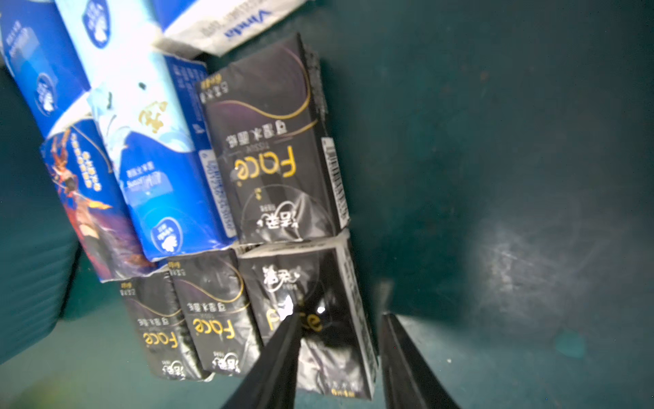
fingertip-to-corner black pack at (x=332, y=353) distance:
0.3 inches
